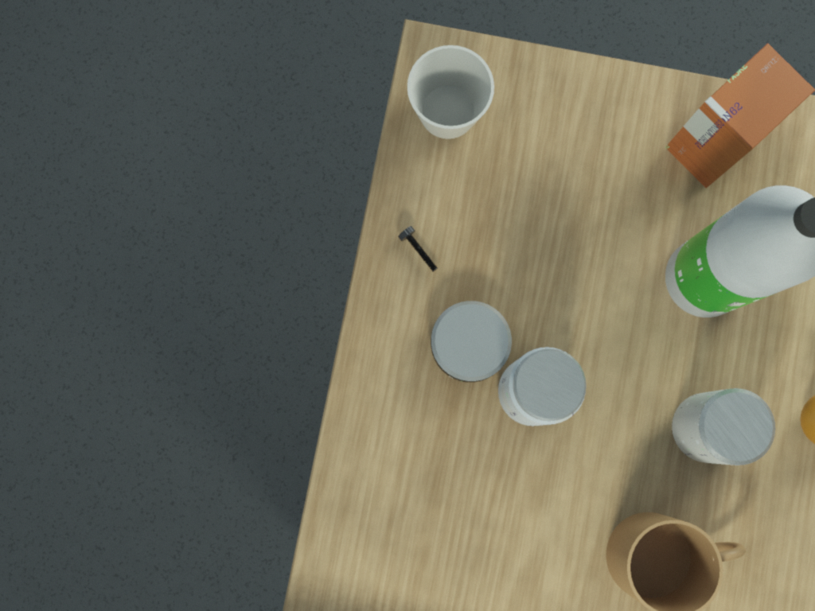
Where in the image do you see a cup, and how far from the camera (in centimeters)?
(450,90), 112.5 centimeters

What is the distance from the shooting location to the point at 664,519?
3.218 ft

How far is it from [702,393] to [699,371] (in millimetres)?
42

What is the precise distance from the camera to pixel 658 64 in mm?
2048

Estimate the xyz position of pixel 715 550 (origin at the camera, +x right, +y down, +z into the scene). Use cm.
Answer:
(29.4, 23.4, 96.1)

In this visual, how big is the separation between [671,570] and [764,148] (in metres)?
0.472

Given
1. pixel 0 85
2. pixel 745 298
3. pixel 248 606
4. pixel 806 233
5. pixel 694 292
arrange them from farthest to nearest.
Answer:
pixel 0 85 → pixel 248 606 → pixel 694 292 → pixel 745 298 → pixel 806 233

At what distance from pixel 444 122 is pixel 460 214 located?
10.5cm

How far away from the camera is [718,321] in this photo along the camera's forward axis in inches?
43.09

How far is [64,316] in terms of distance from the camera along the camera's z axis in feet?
6.515

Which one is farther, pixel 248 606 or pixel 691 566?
pixel 248 606

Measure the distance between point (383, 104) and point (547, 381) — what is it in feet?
3.977

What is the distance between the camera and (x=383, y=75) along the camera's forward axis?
2.048 meters

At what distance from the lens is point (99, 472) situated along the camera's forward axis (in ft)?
6.383

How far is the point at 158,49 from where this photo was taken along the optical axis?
2057 millimetres

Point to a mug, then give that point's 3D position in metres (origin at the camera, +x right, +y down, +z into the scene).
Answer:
[668,562], at (0.274, 0.270, 1.057)

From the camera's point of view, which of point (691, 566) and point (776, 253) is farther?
point (691, 566)

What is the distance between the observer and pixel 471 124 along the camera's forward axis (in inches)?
41.35

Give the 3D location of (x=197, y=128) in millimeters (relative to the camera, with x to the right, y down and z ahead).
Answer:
(-424, -358, 2035)
